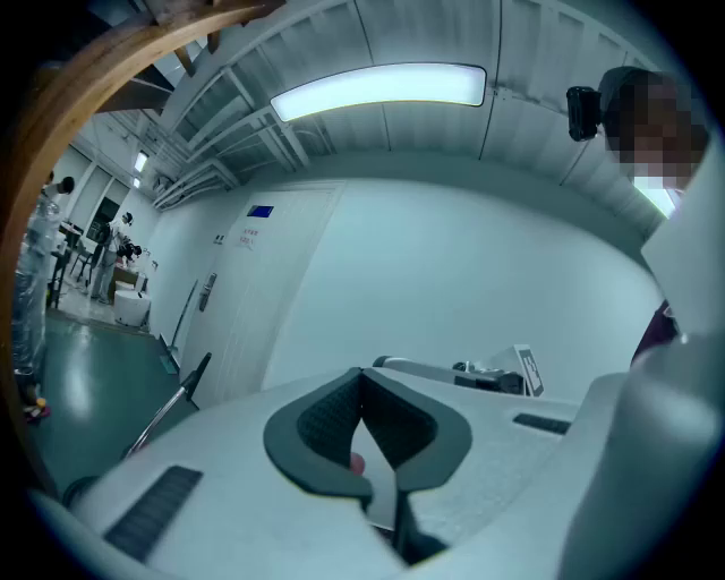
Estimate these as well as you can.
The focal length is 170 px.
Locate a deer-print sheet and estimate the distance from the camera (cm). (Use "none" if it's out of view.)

none

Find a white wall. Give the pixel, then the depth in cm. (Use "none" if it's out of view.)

(453, 272), 84.8 cm

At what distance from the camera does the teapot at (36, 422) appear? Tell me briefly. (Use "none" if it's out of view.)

none

